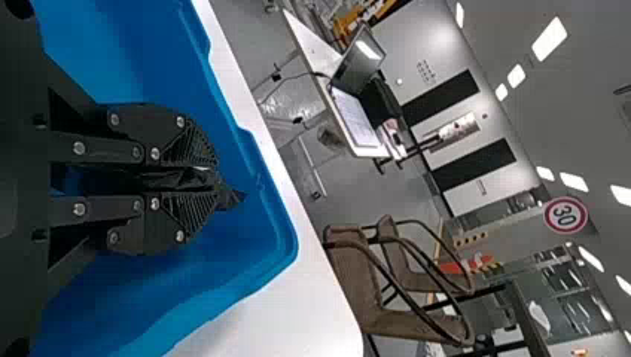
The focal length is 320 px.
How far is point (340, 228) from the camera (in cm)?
138.3
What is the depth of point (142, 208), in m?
0.132
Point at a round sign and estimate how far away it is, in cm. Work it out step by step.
Position in the image: (566, 214)
Endpoints: (566, 197), (566, 234)
Apparent size = 234 - 197 = 37 px
Actual size ≈ 47.8 cm
Depth = focal length · actual size / apparent size = 320 · 47.8 / 37 = 413.4 cm
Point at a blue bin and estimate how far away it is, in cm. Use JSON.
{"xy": [130, 46], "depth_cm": 30.2}
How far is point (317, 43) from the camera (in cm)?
136.4
